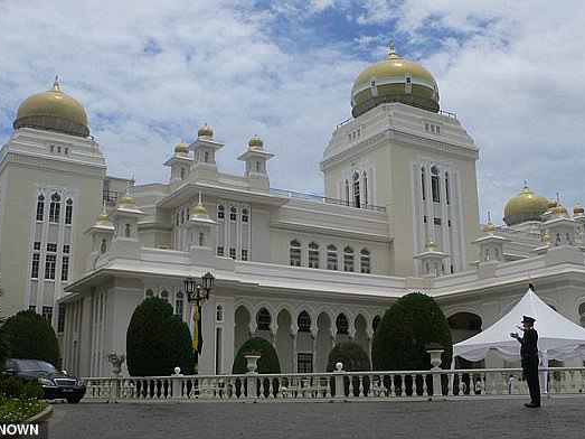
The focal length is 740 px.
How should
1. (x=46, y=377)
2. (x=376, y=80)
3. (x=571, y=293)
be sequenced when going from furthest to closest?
1. (x=376, y=80)
2. (x=571, y=293)
3. (x=46, y=377)

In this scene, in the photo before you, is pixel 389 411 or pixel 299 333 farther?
pixel 299 333

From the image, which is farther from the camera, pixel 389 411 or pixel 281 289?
pixel 281 289

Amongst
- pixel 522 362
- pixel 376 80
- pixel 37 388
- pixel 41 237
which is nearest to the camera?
pixel 522 362

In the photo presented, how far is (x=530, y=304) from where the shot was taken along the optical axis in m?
24.3

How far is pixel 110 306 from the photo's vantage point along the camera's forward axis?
1257 inches

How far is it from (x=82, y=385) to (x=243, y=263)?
15.1m

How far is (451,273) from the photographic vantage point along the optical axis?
42.4 metres

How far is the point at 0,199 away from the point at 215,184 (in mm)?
11981

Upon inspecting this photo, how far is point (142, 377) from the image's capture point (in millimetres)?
22294

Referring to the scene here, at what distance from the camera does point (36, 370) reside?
21.1 metres

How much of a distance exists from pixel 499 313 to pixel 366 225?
34.0ft

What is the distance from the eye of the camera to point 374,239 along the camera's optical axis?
4329 cm

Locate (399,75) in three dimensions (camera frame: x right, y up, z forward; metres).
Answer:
(6.80, 9.10, 46.98)

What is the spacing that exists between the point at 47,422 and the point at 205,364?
20.7m

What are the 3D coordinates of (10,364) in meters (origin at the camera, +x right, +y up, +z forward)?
(-7.85, -4.03, 20.81)

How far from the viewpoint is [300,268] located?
36.9 m

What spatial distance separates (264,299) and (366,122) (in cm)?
1609

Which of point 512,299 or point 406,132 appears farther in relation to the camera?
point 406,132

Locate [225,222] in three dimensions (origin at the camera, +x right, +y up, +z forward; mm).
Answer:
(-3492, -145, 38767)

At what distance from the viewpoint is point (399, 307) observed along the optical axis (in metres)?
23.9

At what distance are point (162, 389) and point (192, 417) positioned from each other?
8.51 m

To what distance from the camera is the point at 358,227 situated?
141ft
